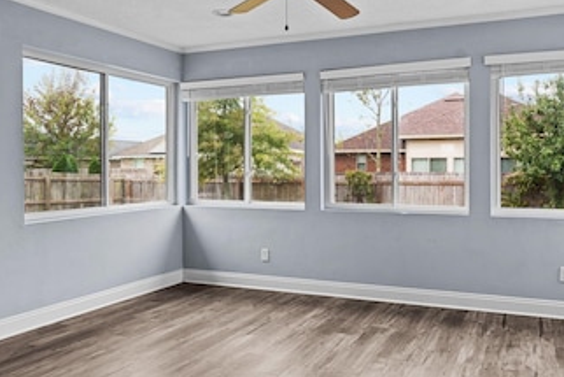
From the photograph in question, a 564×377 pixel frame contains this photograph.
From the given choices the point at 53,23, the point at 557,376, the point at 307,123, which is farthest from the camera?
the point at 307,123

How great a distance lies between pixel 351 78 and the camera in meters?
5.09

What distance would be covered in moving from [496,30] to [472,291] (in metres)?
2.23

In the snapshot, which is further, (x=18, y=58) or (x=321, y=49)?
(x=321, y=49)

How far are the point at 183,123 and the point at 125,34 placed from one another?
3.77ft

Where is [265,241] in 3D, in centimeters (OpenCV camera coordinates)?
(-15, 52, 555)

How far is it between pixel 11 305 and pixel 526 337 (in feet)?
12.4

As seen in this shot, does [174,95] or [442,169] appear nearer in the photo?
[442,169]

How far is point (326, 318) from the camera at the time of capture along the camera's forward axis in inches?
178

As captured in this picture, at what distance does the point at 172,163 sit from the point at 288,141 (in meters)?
1.33

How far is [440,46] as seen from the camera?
4660 mm

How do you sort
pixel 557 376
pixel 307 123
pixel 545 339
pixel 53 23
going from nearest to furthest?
pixel 557 376 → pixel 545 339 → pixel 53 23 → pixel 307 123

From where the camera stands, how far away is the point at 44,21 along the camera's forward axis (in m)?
4.46

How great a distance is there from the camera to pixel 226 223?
5.77m

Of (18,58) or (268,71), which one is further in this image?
(268,71)

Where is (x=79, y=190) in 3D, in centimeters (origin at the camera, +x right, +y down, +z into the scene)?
(-172, 1, 491)

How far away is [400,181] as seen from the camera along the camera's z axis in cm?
500

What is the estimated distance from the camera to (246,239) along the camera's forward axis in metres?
5.67

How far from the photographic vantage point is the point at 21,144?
433 centimetres

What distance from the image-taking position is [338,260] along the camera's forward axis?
520 centimetres

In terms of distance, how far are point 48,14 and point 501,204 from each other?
4015 mm

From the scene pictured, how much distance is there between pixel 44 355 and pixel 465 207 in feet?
11.1

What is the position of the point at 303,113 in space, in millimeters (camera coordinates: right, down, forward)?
(229, -748, 5372)
